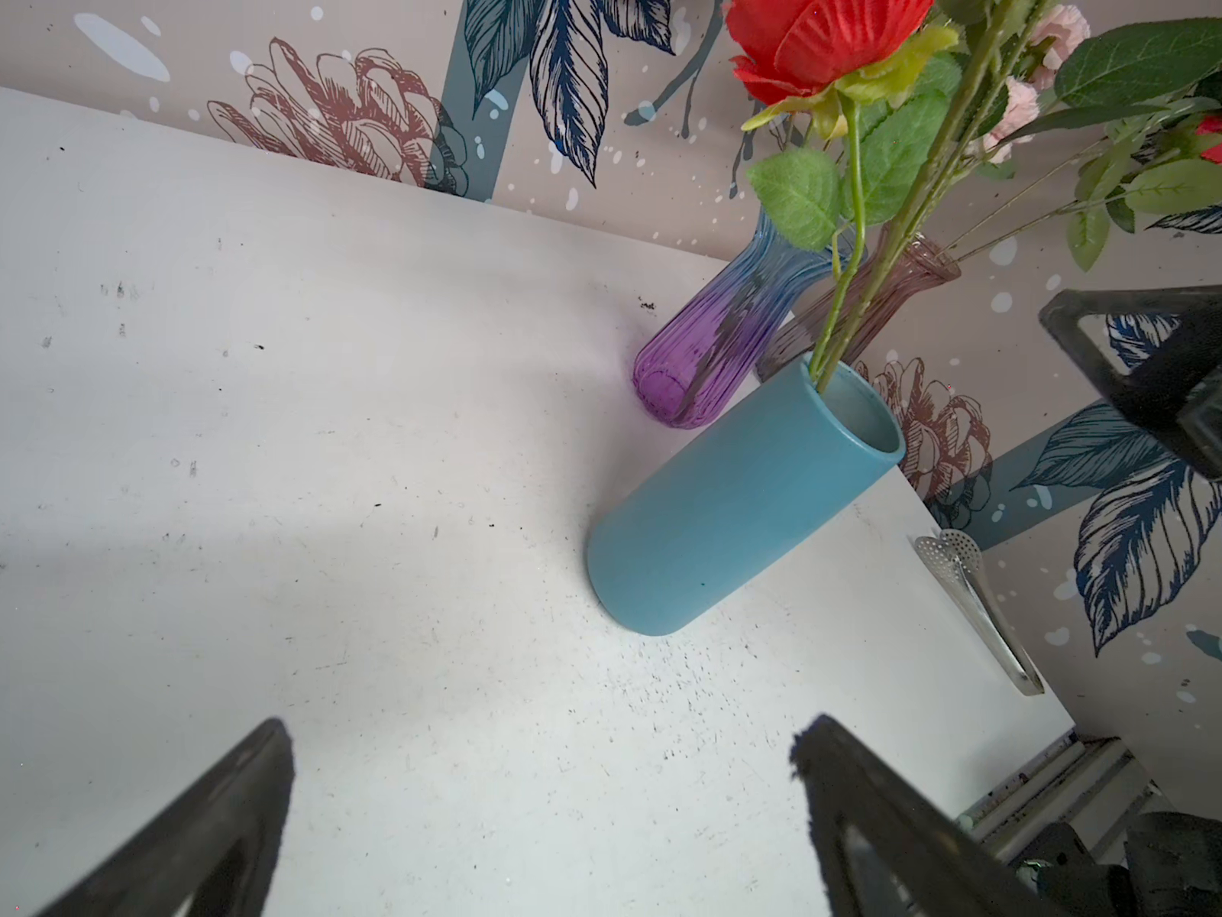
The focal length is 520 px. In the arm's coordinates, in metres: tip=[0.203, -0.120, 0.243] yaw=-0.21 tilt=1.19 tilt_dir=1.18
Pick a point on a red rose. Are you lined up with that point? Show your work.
Red rose: at (804, 43)
Where the gripper would land if lowered straight down: (350, 848)
Gap right in the image ~ 0.084 m
Gap up in the image ~ 0.233 m
Image right, in the arm's axes = (cos(yaw), sin(yaw)) = (cos(-0.21), sin(-0.21)) = (0.978, -0.208)
Image up, in the arm's axes = (-sin(yaw), cos(yaw)) = (0.208, 0.978)
Move = gap right * image right + gap up * image up = 0.084 * (0.978, -0.208) + 0.233 * (0.208, 0.978) = (0.131, 0.210) m
New position = tip + move = (0.203, -0.120) + (0.131, 0.210) = (0.334, 0.090) m
Distance to move = sqrt(0.131**2 + 0.210**2) = 0.248 m
Lined up (within 0.02 m)? 0.248 >= 0.02, so no
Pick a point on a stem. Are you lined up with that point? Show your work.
Stem: at (850, 106)
Where the gripper would land if lowered straight down: (350, 848)
Gap right in the image ~ 0.114 m
Gap up in the image ~ 0.223 m
Image right, in the arm's axes = (cos(yaw), sin(yaw)) = (cos(-0.21), sin(-0.21)) = (0.978, -0.208)
Image up, in the arm's axes = (-sin(yaw), cos(yaw)) = (0.208, 0.978)
Move = gap right * image right + gap up * image up = 0.114 * (0.978, -0.208) + 0.223 * (0.208, 0.978) = (0.158, 0.194) m
New position = tip + move = (0.203, -0.120) + (0.158, 0.194) = (0.361, 0.074) m
Distance to move = sqrt(0.158**2 + 0.194**2) = 0.250 m
Lined up (within 0.02 m)? 0.250 >= 0.02, so no
